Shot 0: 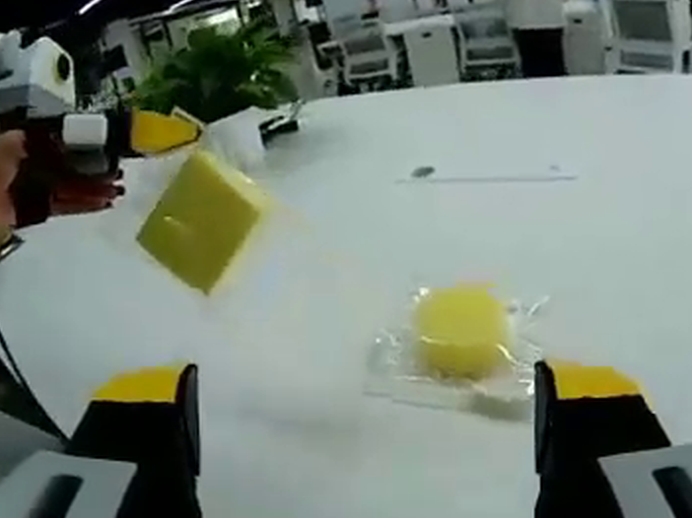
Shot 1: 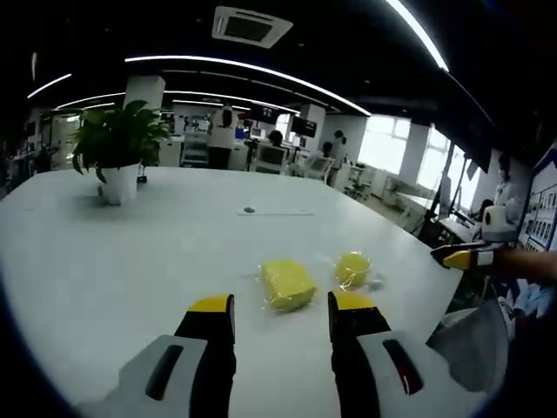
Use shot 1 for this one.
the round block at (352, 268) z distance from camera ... 35.7 cm.
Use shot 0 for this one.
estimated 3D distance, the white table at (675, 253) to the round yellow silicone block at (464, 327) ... 26.3 cm.
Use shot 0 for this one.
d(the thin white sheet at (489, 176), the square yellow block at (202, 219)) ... 46.2 cm.
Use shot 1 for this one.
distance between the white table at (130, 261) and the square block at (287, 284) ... 31.2 cm.
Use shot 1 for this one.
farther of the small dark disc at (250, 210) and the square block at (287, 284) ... The small dark disc.
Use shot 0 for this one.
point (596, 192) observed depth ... 48.2 cm.
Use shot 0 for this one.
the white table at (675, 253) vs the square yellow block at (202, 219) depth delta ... 6.4 cm.
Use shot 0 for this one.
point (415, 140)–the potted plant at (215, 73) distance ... 43.0 cm.
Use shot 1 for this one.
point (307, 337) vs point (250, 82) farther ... Point (250, 82).
